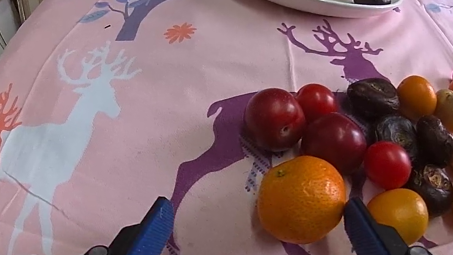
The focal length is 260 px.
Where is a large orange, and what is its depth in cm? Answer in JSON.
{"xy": [303, 193], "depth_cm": 11.2}
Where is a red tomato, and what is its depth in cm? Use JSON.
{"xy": [387, 161], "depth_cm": 13.4}
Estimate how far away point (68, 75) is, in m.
0.199
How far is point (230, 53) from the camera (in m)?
0.223
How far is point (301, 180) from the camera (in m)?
0.115
